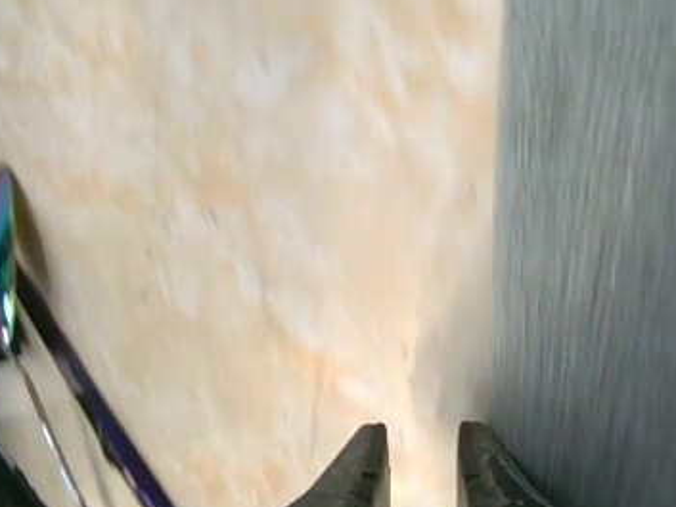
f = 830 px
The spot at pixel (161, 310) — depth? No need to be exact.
That's 25cm.
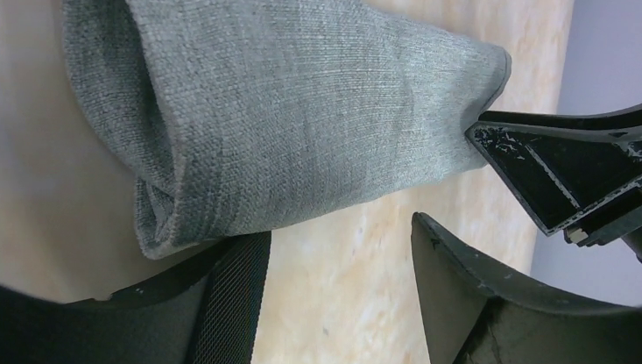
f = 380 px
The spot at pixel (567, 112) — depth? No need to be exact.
That's 58cm.
